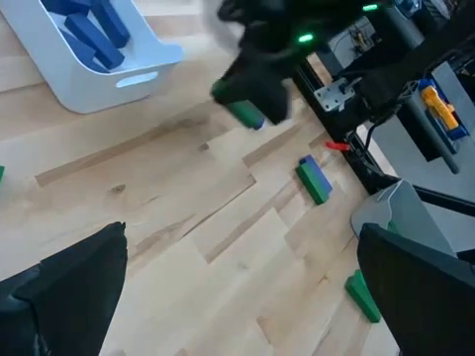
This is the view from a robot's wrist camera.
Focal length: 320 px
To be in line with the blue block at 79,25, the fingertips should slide 17.5cm to the left.
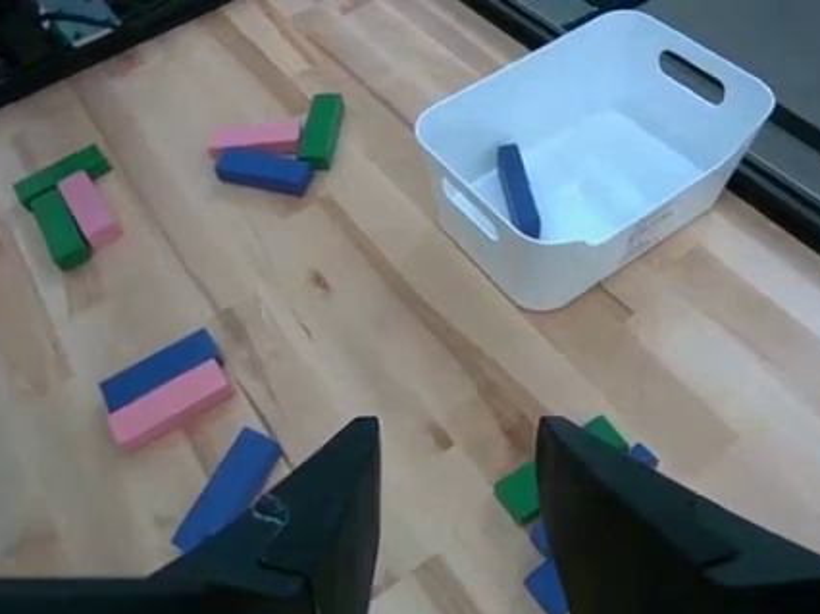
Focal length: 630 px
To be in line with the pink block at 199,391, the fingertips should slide 14.2cm to the left.
